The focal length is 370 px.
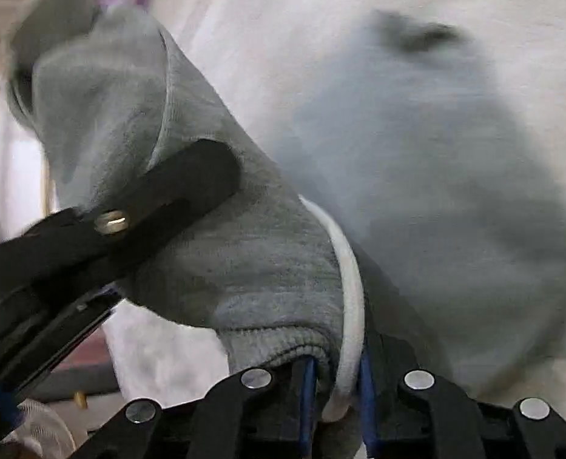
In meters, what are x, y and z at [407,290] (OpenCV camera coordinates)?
(0.065, 0.033, 0.186)

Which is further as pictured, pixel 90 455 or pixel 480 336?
pixel 480 336

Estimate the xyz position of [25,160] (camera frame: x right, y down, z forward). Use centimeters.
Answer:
(-186.7, -46.5, 217.7)

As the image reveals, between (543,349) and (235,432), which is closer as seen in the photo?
(235,432)

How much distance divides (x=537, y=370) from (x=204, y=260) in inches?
6.43

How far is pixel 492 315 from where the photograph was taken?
0.510 feet

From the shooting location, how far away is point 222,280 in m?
0.10

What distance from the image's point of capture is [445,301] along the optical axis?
0.17m

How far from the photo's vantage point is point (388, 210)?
192mm

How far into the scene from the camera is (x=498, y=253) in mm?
157

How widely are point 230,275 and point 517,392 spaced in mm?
159

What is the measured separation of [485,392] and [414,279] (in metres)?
0.07

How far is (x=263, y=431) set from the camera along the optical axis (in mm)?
66

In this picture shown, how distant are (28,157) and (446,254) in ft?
9.35

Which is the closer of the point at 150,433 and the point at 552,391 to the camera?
the point at 150,433

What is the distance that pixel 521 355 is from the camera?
0.477 ft

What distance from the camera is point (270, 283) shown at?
0.332 feet

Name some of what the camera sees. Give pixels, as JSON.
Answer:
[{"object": "white drawstring", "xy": [352, 305]}]
